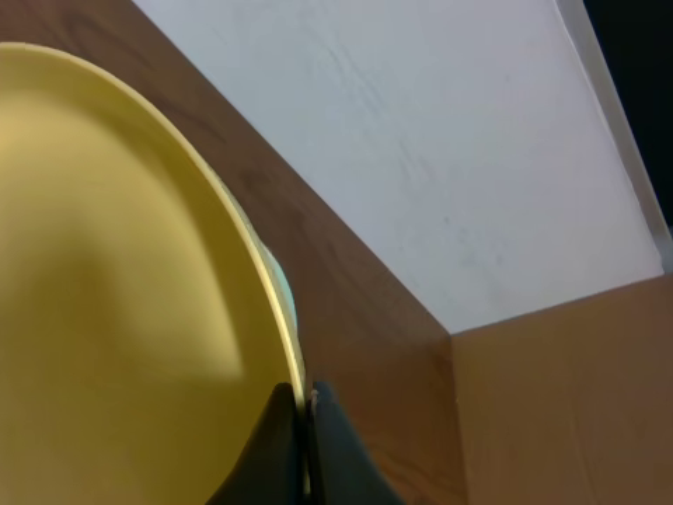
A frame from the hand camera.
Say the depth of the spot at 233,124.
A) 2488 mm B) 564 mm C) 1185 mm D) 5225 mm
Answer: B
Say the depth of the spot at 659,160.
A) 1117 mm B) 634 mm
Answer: B
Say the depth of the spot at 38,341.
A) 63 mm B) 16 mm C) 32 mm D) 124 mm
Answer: D
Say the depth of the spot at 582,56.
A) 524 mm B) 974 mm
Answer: A
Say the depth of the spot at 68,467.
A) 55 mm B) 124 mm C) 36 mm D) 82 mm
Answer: B
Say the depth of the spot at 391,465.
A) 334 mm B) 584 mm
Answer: B
